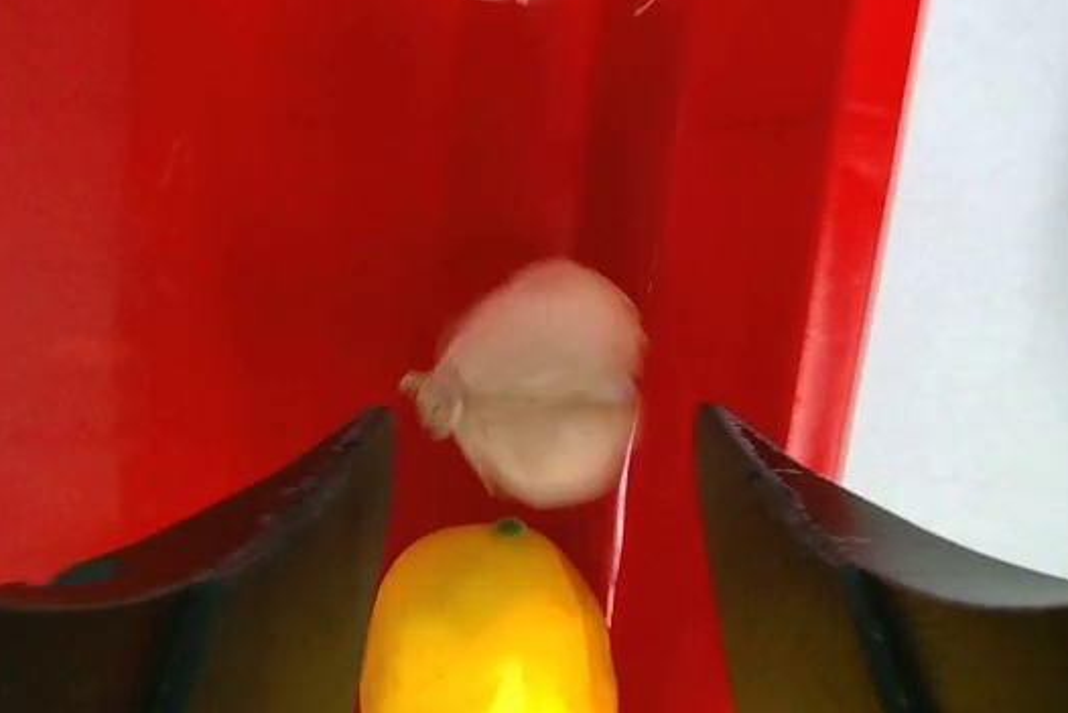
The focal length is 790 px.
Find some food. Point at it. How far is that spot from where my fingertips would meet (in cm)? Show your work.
Where the fingertips would meet: at (541, 413), depth ~ 14.9 cm
Food: at (530, 384), depth ~ 16.7 cm
Ahead = object depth - fingertip depth = 16.7 - 14.9 = 1.8 cm
Right of the fingertips ~ -0.2 cm
Down from the fingertips ~ -0.4 cm
Straight-line distance = sqrt(ahead**2 + right**2 + down**2) = sqrt(1.8**2 + (-0.2)**2 + (-0.4)**2) = 1.9 cm
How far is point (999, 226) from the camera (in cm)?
21.9
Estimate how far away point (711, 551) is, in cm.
13.3
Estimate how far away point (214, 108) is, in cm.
18.6
